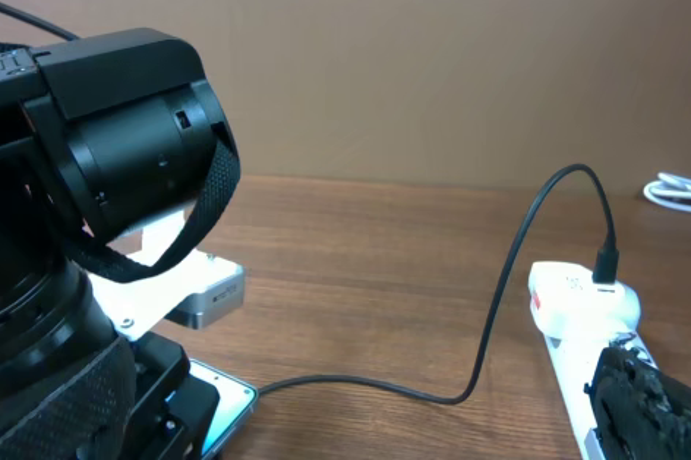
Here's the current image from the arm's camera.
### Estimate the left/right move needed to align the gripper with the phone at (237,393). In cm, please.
left 8.2

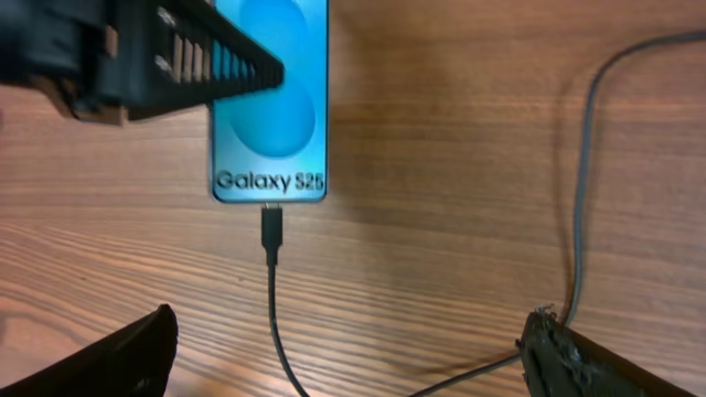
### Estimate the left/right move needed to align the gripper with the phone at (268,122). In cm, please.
left 4.6

